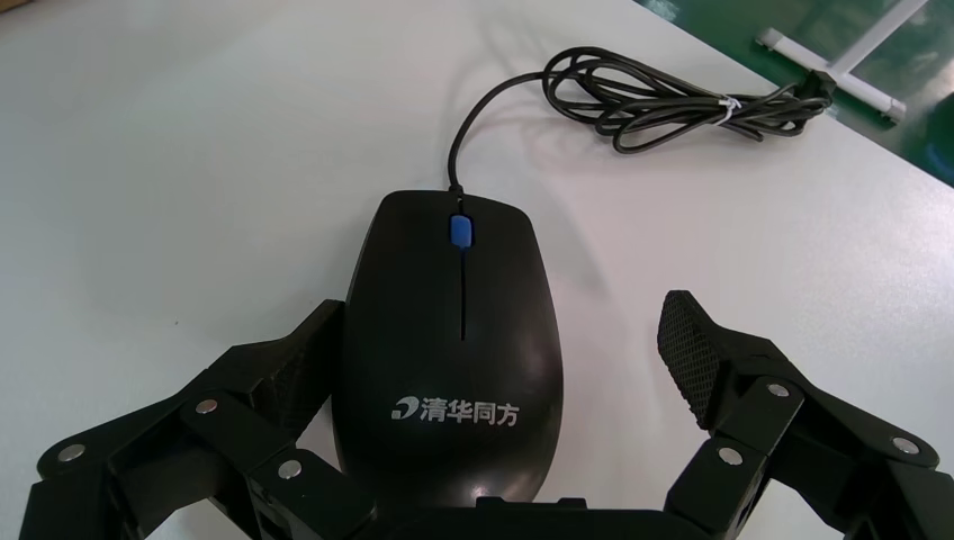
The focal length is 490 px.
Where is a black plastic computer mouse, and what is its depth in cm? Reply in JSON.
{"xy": [448, 388], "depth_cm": 11.8}
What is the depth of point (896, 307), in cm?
21.2
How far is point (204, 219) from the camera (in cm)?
16.3
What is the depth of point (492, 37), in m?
0.238
